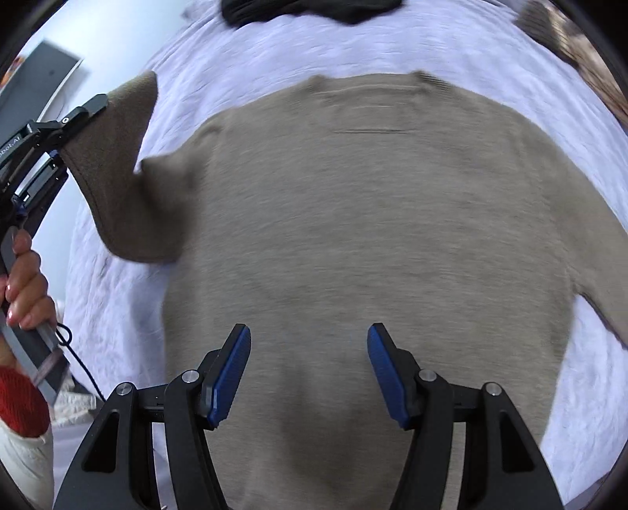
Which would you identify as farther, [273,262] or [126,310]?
[126,310]

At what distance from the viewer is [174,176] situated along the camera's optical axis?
0.811 feet

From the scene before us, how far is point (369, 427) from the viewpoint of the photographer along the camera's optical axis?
15.6 centimetres

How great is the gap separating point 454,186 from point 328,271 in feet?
0.455

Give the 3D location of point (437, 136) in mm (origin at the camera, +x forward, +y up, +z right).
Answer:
(190, 129, 127)

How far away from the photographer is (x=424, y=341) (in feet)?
0.549

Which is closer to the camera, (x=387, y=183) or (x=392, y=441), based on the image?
(x=392, y=441)

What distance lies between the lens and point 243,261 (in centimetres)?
21.9

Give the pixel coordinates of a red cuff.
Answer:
[20, 400]

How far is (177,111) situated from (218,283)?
12.87 inches

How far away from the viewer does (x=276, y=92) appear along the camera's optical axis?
24.7cm

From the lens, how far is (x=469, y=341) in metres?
0.156

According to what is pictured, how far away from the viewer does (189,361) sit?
217 mm

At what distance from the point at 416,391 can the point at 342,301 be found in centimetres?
13.1

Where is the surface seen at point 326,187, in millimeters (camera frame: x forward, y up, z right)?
(212, 72, 16)

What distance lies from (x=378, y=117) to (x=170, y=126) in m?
0.329

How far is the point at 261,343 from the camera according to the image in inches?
7.91

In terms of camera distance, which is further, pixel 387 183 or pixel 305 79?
pixel 305 79
